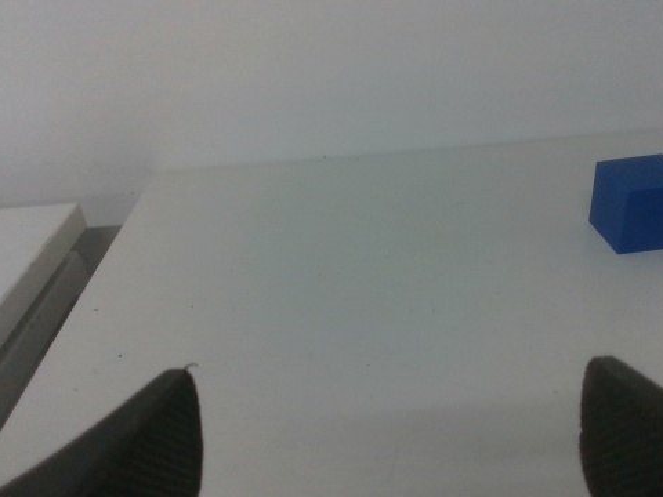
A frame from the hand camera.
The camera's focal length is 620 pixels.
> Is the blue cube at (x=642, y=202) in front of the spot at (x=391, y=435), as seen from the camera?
no
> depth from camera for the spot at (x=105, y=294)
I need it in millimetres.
About 452 mm.
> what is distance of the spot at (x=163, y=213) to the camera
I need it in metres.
I'd say 0.551 m.
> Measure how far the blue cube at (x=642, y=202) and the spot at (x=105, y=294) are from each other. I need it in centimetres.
It comes to 37.2 cm.
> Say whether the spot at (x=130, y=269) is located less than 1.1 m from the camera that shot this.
yes
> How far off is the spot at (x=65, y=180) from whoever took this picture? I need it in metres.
About 0.633 m from the camera.
